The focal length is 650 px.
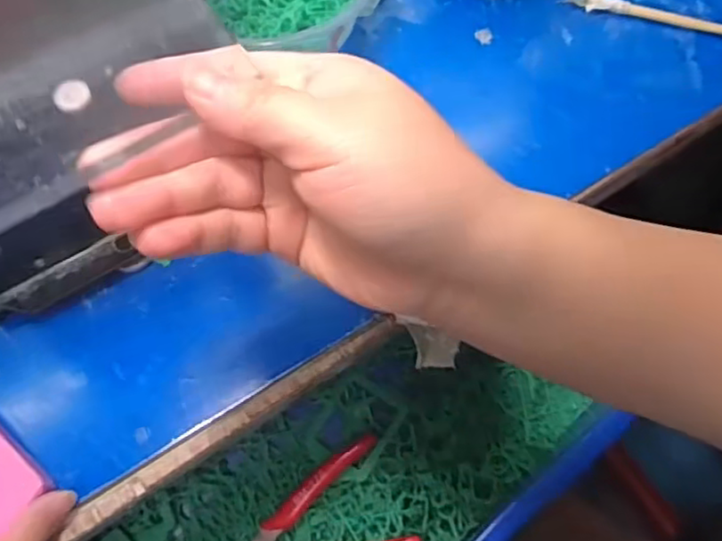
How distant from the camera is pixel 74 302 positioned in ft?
1.123

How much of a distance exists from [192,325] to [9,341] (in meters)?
0.099

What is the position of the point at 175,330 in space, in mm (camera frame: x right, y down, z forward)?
(-99, 32, 338)

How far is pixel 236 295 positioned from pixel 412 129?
178 mm

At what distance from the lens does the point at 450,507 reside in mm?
426

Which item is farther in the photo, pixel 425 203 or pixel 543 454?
pixel 543 454

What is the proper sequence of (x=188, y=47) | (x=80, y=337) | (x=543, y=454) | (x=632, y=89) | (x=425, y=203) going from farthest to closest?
(x=543, y=454)
(x=632, y=89)
(x=80, y=337)
(x=188, y=47)
(x=425, y=203)

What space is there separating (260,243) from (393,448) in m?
0.261

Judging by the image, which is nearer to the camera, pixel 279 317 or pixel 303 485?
pixel 279 317

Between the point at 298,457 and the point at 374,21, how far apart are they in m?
0.297

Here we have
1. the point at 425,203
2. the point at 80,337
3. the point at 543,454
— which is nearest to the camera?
the point at 425,203

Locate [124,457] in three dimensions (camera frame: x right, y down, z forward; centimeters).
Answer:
(-11.7, 9.2, 31.1)

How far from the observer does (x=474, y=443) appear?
44.9cm

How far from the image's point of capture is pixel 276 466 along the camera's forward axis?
440mm

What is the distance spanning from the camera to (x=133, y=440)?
0.315 meters

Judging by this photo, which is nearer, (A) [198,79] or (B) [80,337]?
(A) [198,79]

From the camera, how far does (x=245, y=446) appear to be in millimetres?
443

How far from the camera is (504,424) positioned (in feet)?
1.502

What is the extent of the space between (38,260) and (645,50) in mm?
380

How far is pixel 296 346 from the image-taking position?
1.100 feet

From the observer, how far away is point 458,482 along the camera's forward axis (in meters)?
0.431

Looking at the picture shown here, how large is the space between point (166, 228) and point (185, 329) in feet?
0.491

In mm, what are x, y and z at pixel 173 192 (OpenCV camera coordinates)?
(-59, -24, 199)
